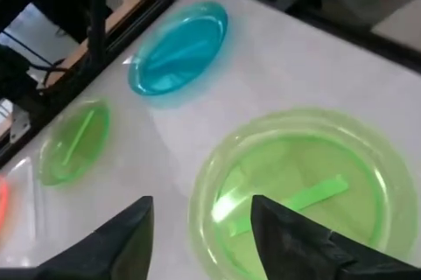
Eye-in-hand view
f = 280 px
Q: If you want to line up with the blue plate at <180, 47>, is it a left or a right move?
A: left
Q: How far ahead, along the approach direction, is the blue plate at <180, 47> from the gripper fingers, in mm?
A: 314
